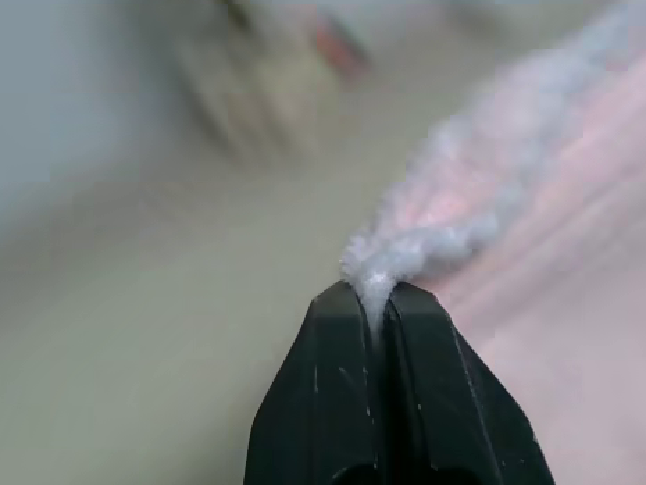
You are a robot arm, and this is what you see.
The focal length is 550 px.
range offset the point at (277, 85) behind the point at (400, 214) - 31.3cm
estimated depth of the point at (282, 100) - 42.2cm
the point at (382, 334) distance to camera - 8.0cm
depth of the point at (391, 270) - 8.9cm
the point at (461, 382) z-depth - 6.7cm
